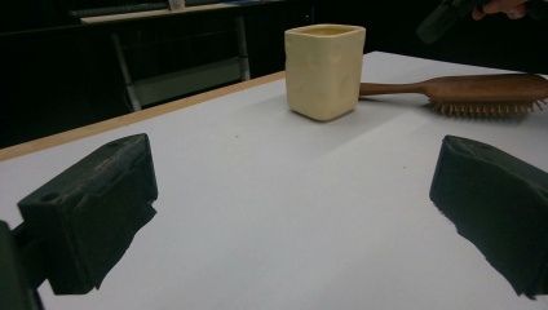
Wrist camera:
Tell me the distance between the brush @ <490, 94> and the cup @ <325, 45>. About 21.4 centimeters
How about the cup @ <325, 45>, does it exceed 5 centimeters across? (Y/N) Y
Quick one: depth of the cup @ <325, 45>? About 31.9 centimeters
What is the depth value of the brush @ <490, 94>? About 34.1 centimeters
